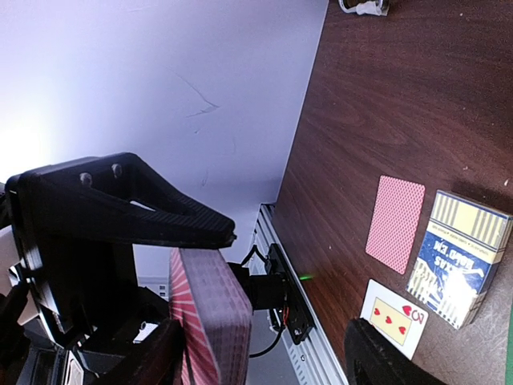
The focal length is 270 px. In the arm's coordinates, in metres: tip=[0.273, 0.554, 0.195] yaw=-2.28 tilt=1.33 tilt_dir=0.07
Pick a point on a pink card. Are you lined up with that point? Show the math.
Pink card: at (399, 198)
Where the gripper would land if lowered straight down: (476, 290)
Gap right in the image ≈ -0.080 m
Gap up in the image ≈ 0.095 m
Image right, in the arm's axes = (cos(yaw), sin(yaw)) = (cos(-2.28), sin(-2.28)) = (-0.651, -0.759)
Image up, in the arm's axes = (-sin(yaw), cos(yaw)) = (0.759, -0.651)
Move = gap right × image right + gap up × image up = -0.080 × (-0.651, -0.759) + 0.095 × (0.759, -0.651) = (0.124, -0.001) m
New position = tip + move = (0.273, 0.554) + (0.124, -0.001) = (0.397, 0.553) m
Length of the move = √(0.124² + (-0.001)²) = 0.124 m
Lined up (within 0.02 m)? 0.124 ≥ 0.02, so no
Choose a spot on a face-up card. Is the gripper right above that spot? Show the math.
Face-up card: at (399, 320)
Where the gripper would land if lowered straight down: (476, 290)
Gap right in the image ≈ -0.099 m
Gap up in the image ≈ -0.026 m
Image right, in the arm's axes = (cos(yaw), sin(yaw)) = (cos(-2.28), sin(-2.28)) = (-0.651, -0.759)
Image up, in the arm's axes = (-sin(yaw), cos(yaw)) = (0.759, -0.651)
Move = gap right × image right + gap up × image up = -0.099 × (-0.651, -0.759) + (-0.026) × (0.759, -0.651) = (0.045, 0.092) m
New position = tip + move = (0.273, 0.554) + (0.045, 0.092) = (0.318, 0.646) m
Length of the move = √(0.045² + 0.092²) = 0.102 m
Lined up (within 0.02 m)? 0.102 ≥ 0.02, so no
